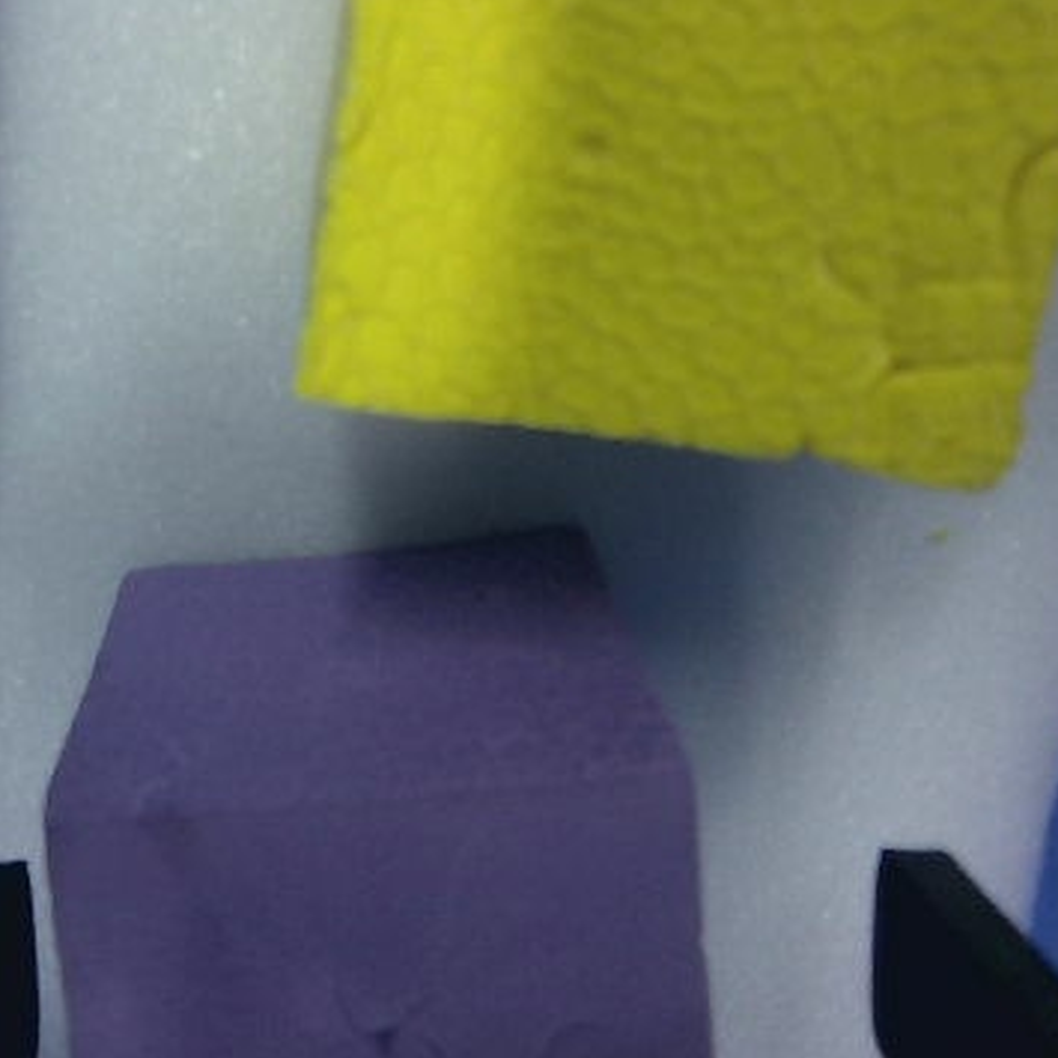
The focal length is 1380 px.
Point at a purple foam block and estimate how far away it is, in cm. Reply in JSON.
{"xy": [374, 841], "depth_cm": 12.6}
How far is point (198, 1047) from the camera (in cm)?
13.0
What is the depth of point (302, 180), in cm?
16.5
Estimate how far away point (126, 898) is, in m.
0.13
